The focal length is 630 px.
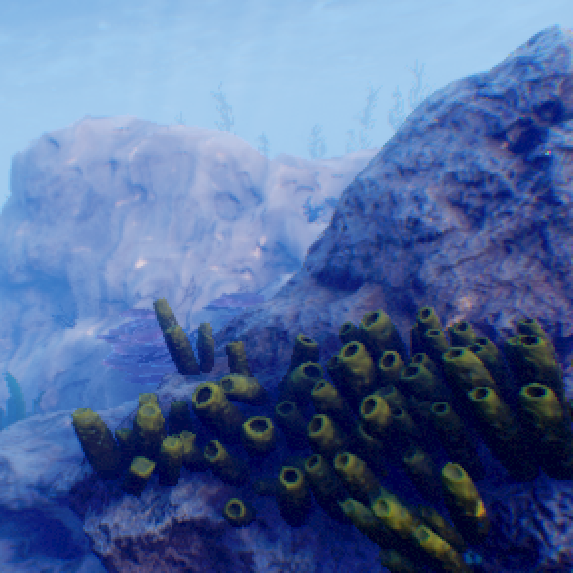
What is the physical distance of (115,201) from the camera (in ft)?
41.7

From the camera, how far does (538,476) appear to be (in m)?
3.20

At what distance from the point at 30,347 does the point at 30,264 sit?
1765mm

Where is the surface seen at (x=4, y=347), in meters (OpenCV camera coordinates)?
(-6.31, 1.37, 13.20)

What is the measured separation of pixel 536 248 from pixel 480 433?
5.27 feet

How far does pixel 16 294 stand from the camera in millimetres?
13180

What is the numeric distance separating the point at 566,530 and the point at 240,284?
910 centimetres

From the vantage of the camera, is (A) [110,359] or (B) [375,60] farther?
(B) [375,60]

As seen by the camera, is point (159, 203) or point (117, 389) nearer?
point (117, 389)

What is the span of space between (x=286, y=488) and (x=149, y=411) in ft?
3.15

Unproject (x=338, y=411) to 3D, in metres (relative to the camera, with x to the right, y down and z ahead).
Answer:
(0.26, 0.71, 3.60)

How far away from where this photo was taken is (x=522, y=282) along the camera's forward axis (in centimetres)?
442

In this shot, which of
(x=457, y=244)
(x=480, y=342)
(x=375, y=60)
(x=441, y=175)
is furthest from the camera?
(x=375, y=60)

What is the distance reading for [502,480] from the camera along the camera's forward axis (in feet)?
10.9

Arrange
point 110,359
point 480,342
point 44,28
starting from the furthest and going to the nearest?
point 44,28 → point 110,359 → point 480,342

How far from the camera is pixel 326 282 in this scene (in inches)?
201

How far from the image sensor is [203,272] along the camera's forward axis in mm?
11694

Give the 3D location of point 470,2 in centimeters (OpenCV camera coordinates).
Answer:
(1003, -1611, 4154)

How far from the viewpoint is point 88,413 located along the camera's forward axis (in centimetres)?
372

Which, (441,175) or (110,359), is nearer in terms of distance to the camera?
(441,175)

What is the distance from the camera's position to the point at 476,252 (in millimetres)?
4529

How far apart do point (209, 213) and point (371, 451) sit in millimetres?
9406

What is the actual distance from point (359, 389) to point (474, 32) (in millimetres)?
52634
